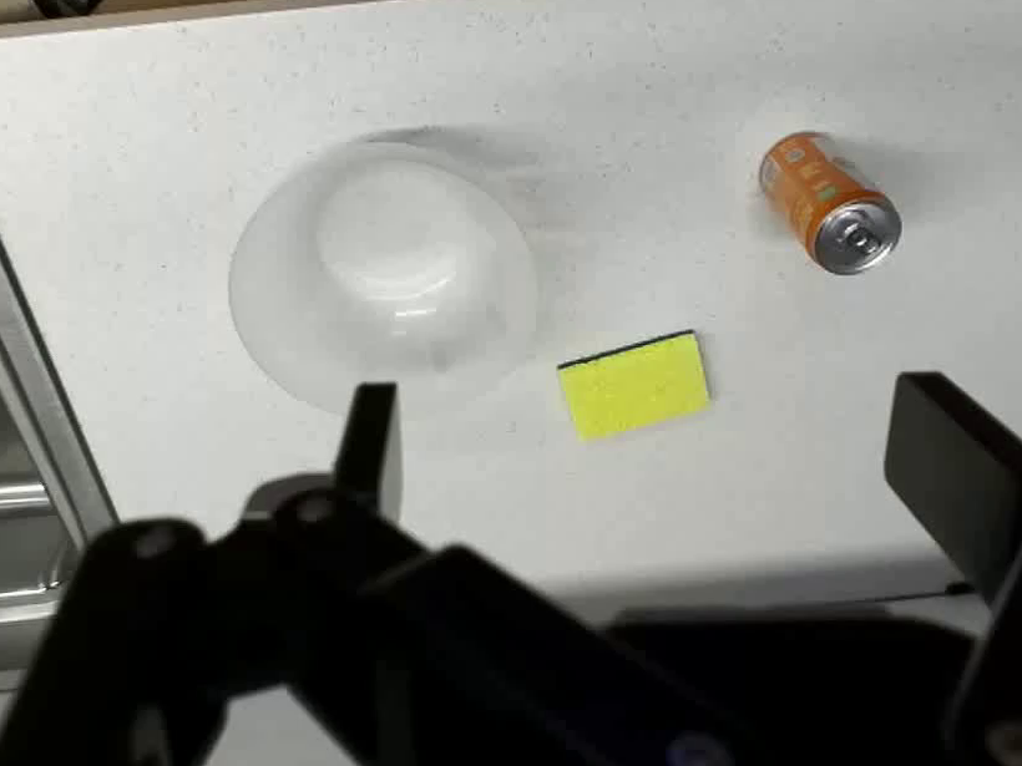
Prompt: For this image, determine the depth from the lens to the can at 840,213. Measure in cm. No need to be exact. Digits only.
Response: 55

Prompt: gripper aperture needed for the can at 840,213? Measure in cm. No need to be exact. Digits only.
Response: 5

